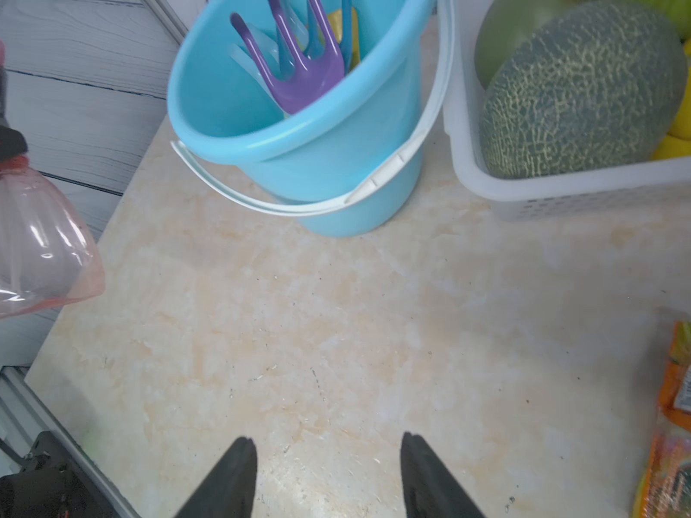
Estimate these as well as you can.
What's the depth to point (651, 386)?
Options: 361 mm | 216 mm
216 mm
Is point (581, 429) nearer the camera than point (485, 243) is?
Options: No | Yes
Yes
Looking at this photo, what's the depth of point (661, 357)?
Options: 93 mm | 61 mm | 220 mm | 143 mm
220 mm
How far away from the viewer does point (538, 219) sit?
Options: 279 mm | 521 mm
279 mm
If you measured straight from point (661, 357) to point (538, 219) with a ruler, what would you get?
Options: 40 mm | 71 mm | 127 mm | 226 mm
127 mm
What's the camera's distance to point (204, 333)?
Options: 368 mm | 188 mm
368 mm
For this image, determine the depth of point (169, 446).
Options: 71 mm | 33 mm | 328 mm | 153 mm
328 mm
